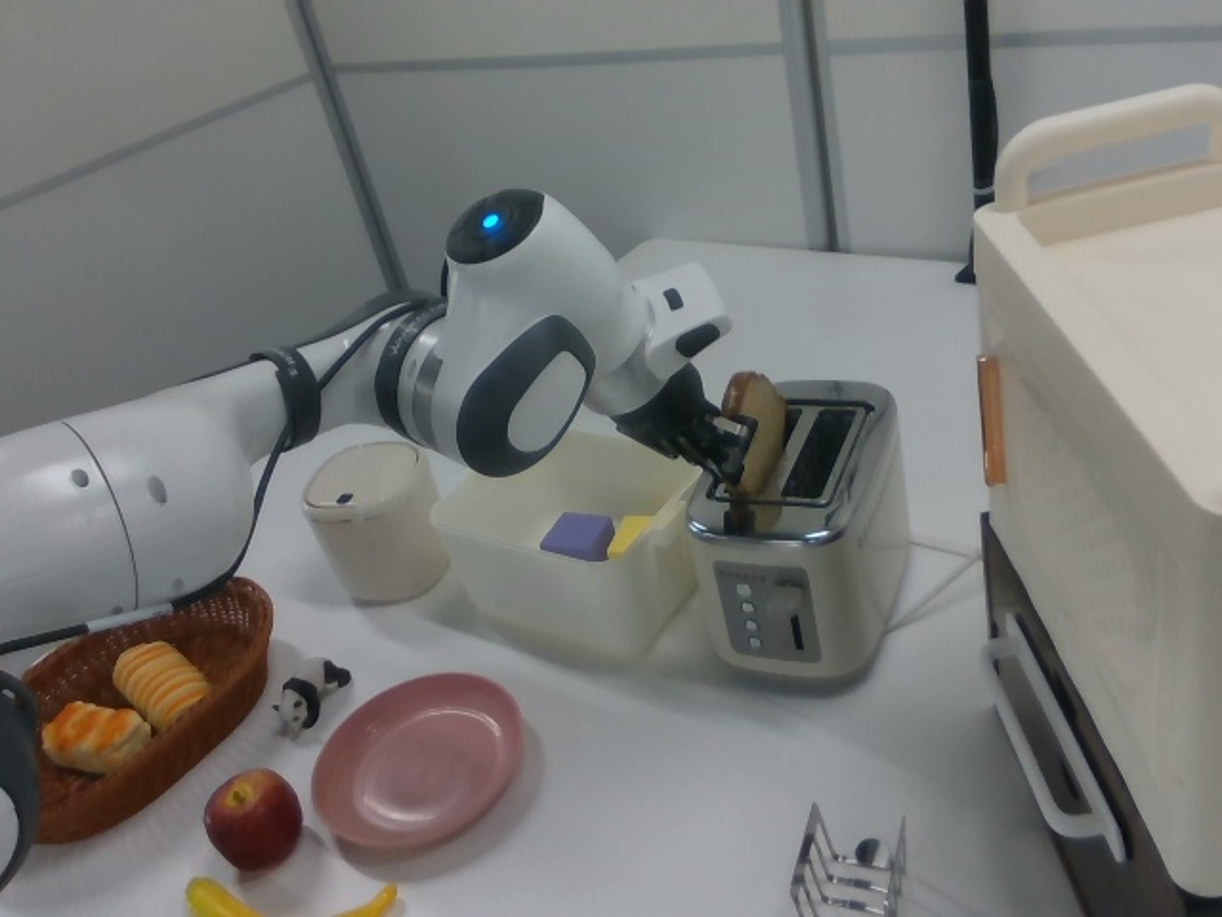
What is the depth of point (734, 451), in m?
0.90
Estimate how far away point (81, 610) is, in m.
0.56
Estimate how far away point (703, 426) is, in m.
0.89
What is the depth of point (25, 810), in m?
0.51
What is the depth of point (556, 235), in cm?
72.1
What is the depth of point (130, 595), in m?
0.58
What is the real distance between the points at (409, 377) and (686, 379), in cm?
21.6
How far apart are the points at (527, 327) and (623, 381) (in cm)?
10.4
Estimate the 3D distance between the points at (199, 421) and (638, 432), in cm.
35.5
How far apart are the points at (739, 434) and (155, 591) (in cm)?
45.8
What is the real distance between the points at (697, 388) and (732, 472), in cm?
12.1
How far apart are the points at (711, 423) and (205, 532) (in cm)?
41.9
